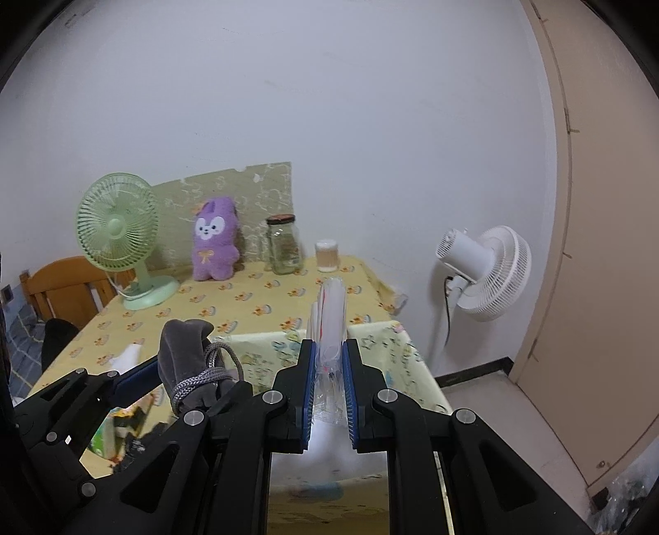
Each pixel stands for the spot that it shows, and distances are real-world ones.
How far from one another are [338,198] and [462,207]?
0.41m

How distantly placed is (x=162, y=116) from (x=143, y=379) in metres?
0.77

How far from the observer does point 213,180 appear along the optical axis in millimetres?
620

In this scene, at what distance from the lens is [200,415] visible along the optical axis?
6.6cm

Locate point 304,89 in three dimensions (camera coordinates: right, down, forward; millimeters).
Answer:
(-61, -530, 540)

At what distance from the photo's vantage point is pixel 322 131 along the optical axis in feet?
1.96

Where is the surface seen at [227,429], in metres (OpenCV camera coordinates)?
(-0.032, 0.046, 0.066)

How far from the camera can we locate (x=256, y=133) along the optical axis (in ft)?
1.91

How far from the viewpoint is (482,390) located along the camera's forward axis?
1.03 metres

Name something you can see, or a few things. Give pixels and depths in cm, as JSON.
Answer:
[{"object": "white fan", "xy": [485, 271], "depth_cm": 59.2}]

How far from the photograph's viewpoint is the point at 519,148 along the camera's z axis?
630mm

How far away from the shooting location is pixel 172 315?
0.46 metres

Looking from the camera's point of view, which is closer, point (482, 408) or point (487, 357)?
point (482, 408)

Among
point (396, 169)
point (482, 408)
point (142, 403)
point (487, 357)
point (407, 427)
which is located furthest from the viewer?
point (487, 357)

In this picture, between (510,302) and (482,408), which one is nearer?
(510,302)

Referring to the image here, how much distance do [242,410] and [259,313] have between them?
0.40m

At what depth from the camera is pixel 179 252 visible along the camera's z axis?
2.257 ft

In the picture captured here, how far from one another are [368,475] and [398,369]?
0.12m
